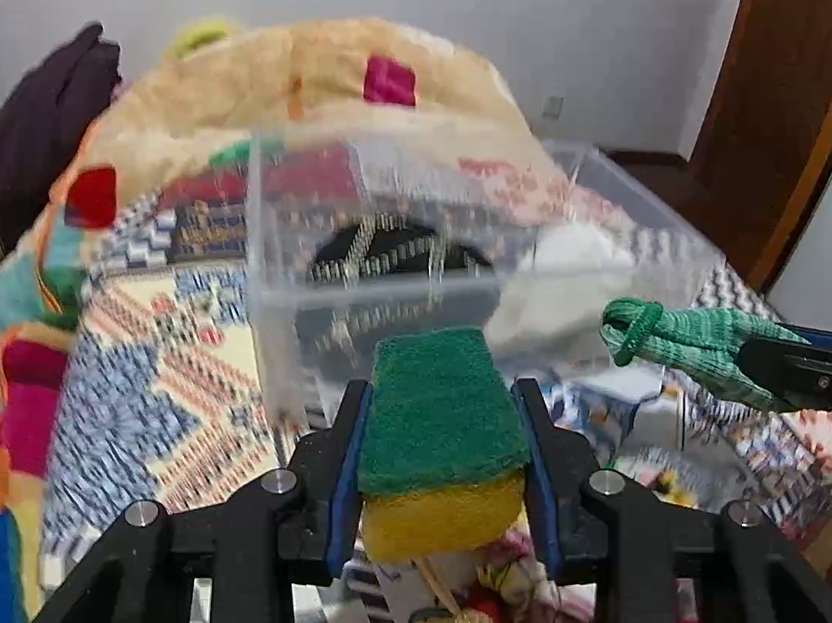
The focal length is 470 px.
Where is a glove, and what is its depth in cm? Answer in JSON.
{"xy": [682, 343], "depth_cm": 16.2}
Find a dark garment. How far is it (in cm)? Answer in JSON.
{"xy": [56, 118], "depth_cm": 50.5}
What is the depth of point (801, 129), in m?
1.432
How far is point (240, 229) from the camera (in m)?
0.310
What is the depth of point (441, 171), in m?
0.328
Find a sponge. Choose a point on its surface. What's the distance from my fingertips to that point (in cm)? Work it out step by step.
Where the fingertips would meet: pixel (444, 397), depth ≈ 13.1 cm
Sponge: pixel (441, 431), depth ≈ 9.5 cm
Ahead = object depth − fingertip depth = 9.5 − 13.1 = -3.6 cm
Right of the fingertips ≈ -0.1 cm
Down from the fingertips ≈ -0.2 cm
Total distance = √(ahead² + right² + down²) = √((-3.6)² + (-0.1)² + (-0.2)²) = 3.6 cm
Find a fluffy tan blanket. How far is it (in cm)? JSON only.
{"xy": [323, 65], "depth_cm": 63.4}
